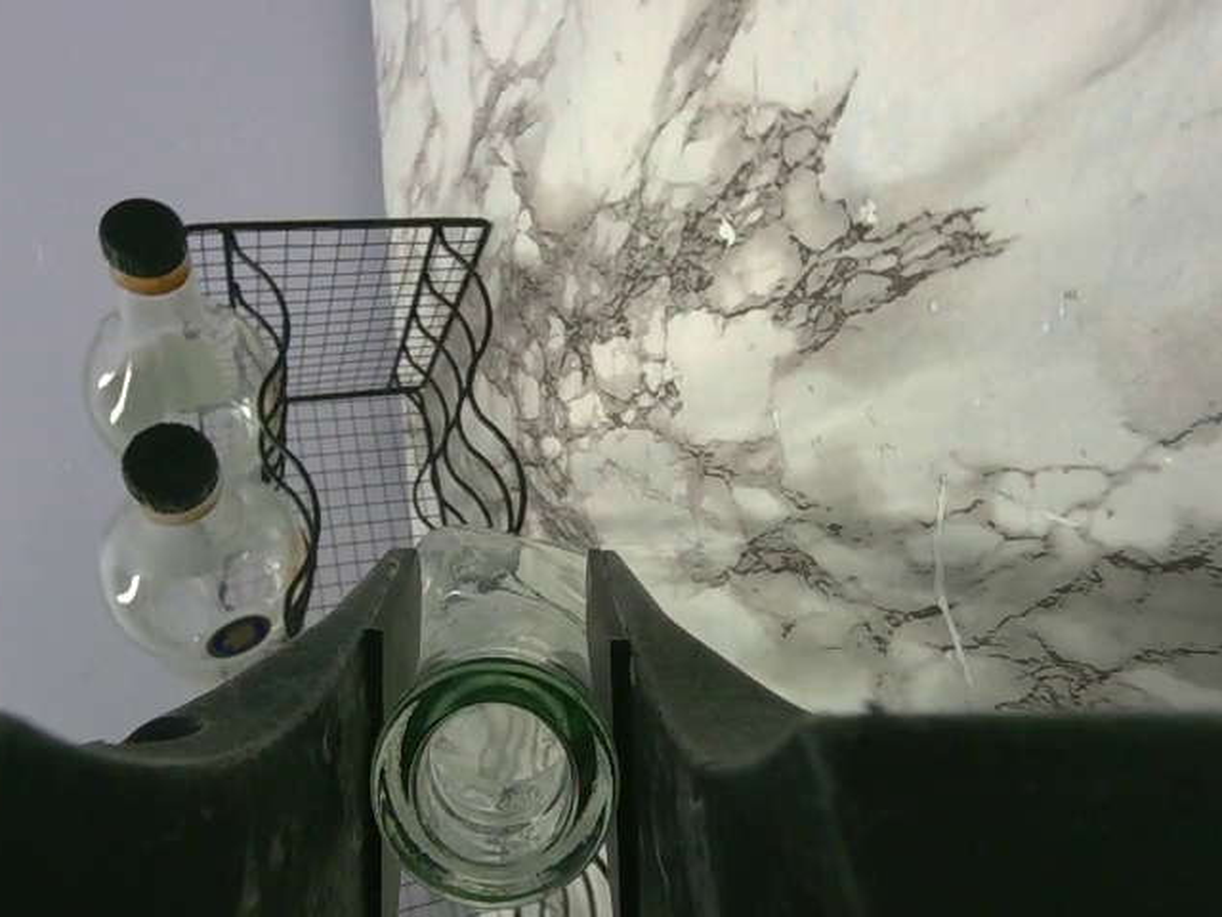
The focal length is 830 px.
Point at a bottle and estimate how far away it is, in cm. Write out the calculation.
Location: (201, 554)
Opposite edges: (110, 529), (295, 576)
Size in pixels = √((295 - 110)² + (576 - 529)²) = 191 px
True size ≈ 7.6 cm
Distance from the camera = focal length × true size / size in pixels = 830 × 7.6 / 191 = 33.0 cm
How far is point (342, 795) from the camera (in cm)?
8.5
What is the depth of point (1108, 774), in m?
0.03
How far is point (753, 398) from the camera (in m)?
0.23
